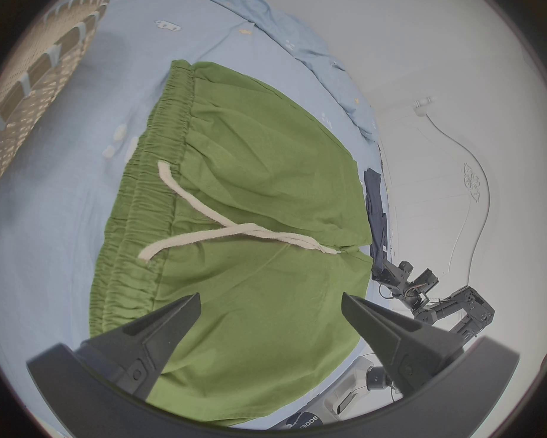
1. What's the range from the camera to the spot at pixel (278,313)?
15.5 cm
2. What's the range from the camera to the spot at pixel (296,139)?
22.9 cm
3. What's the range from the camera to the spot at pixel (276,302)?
15.4 cm
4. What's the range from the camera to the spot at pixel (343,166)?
35.4 cm
